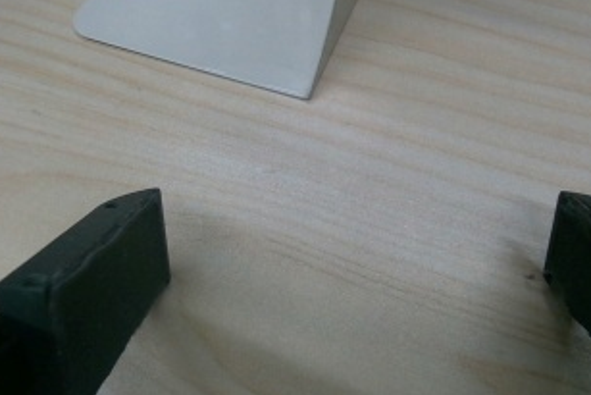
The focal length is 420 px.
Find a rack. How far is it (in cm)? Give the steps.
Position in the image: (222, 12)
Edge pixels: (76, 23), (345, 23)
Size in pixels = 345 - 76 = 269 px
True size ≈ 8.9 cm
Depth = focal length · true size / size in pixels = 420 · 8.9 / 269 = 13.9 cm
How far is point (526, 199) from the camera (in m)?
0.10
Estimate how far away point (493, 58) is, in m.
0.13
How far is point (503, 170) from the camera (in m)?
0.11
